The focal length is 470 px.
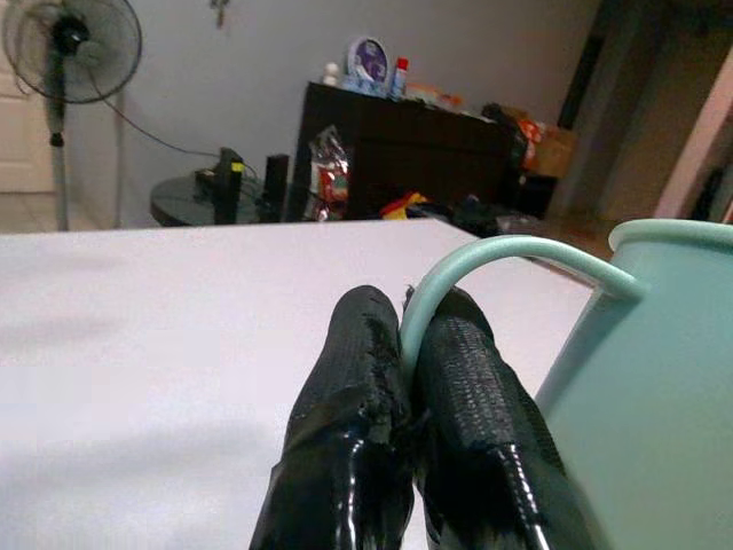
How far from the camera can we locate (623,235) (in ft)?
0.36

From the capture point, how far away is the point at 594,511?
0.303 ft

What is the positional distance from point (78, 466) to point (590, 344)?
203mm

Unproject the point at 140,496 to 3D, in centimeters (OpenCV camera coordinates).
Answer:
(-9.1, 9.1, 18.6)

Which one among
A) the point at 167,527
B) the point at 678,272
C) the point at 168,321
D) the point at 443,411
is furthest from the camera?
the point at 168,321

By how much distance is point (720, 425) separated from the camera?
0.08 m

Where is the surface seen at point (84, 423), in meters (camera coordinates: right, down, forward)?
(-0.131, 0.071, 0.214)

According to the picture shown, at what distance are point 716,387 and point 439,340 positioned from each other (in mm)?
53

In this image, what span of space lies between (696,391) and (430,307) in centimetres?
5.2

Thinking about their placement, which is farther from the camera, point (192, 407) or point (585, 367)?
point (192, 407)

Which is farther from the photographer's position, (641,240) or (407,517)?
(641,240)

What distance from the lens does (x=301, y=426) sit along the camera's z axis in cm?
6.1

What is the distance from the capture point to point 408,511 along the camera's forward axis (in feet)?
0.21

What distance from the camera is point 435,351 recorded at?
69mm

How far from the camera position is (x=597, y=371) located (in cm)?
9.8

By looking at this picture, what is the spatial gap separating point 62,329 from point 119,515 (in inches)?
5.67

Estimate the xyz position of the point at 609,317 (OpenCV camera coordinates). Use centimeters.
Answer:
(5.3, 1.0, 9.9)

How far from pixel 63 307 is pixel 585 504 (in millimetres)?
314

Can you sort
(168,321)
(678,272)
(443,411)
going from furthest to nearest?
(168,321)
(678,272)
(443,411)

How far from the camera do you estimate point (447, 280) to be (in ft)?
0.26

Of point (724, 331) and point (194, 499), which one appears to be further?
point (194, 499)

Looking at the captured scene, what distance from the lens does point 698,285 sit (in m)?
0.09

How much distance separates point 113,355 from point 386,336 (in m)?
0.24
